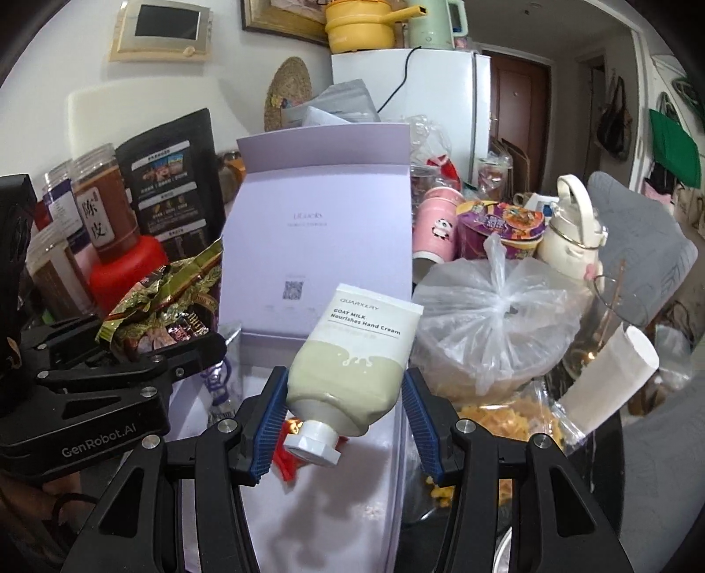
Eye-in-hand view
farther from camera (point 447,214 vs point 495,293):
point 447,214
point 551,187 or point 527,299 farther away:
point 551,187
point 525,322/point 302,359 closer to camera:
point 302,359
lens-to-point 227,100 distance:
16.9 inches
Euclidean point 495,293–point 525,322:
1.4 inches
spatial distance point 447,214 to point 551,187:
131.4 inches
